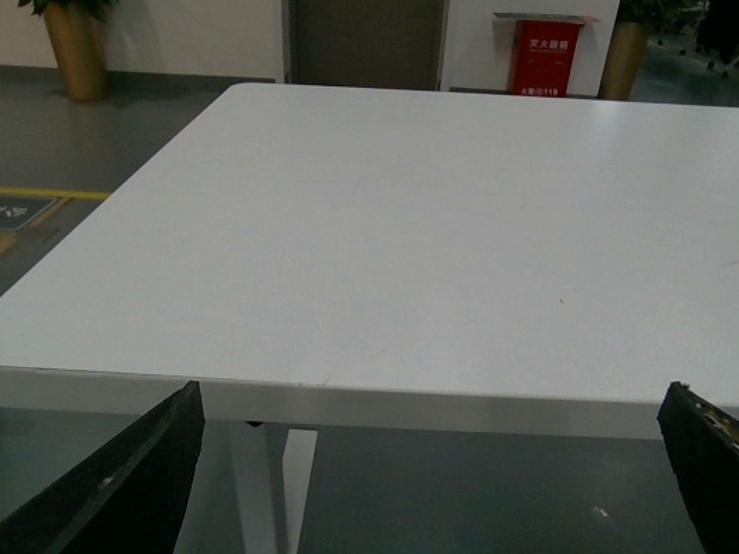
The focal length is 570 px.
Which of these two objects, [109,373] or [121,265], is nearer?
[109,373]

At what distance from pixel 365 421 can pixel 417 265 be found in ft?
0.43

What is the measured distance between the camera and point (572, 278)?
0.37 meters

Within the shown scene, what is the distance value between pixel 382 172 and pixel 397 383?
0.30 m

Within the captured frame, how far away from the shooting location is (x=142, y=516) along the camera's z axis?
0.258ft

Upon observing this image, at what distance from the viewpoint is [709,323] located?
324mm

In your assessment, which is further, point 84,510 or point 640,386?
point 640,386

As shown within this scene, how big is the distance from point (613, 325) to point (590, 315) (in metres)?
0.01

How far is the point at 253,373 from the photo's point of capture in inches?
10.65

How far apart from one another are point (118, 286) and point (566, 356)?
257mm

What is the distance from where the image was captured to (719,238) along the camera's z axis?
0.43m

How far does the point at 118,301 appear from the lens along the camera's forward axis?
32.3 cm

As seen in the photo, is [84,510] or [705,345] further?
[705,345]

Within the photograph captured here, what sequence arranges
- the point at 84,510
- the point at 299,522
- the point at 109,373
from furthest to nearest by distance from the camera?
the point at 299,522, the point at 109,373, the point at 84,510

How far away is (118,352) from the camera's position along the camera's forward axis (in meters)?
0.28

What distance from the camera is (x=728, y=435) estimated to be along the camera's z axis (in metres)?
0.08

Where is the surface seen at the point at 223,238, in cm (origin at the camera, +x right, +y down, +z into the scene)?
(-10.2, -2.6, 39.6)

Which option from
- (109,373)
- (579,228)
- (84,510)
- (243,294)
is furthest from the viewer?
(579,228)

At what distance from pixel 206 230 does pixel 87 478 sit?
0.35 metres

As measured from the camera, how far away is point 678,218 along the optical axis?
46.0 centimetres

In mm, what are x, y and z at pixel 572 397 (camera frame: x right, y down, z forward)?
(95, 57, 263)

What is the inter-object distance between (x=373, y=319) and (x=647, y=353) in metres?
0.15

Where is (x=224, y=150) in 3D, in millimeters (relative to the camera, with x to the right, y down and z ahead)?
(-143, -125, 566)
